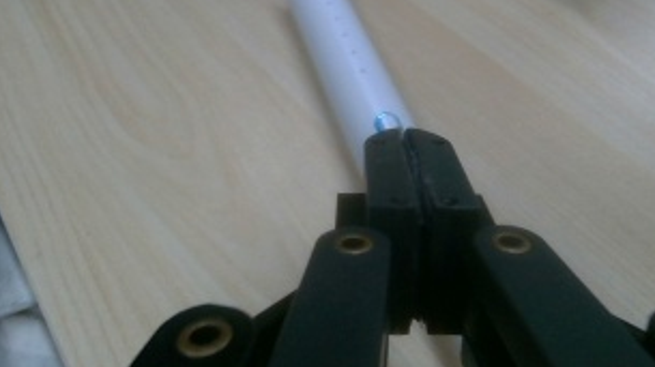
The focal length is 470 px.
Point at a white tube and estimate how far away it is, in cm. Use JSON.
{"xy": [366, 99], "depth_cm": 16.3}
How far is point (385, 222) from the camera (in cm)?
7.7
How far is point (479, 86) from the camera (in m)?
0.200
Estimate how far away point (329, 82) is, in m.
0.176
